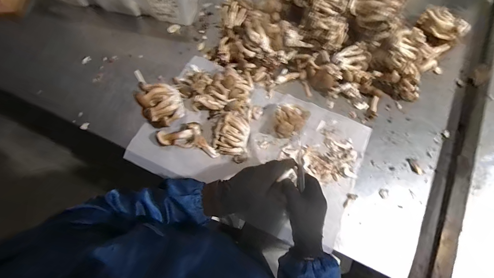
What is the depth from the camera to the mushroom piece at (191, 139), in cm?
53.6
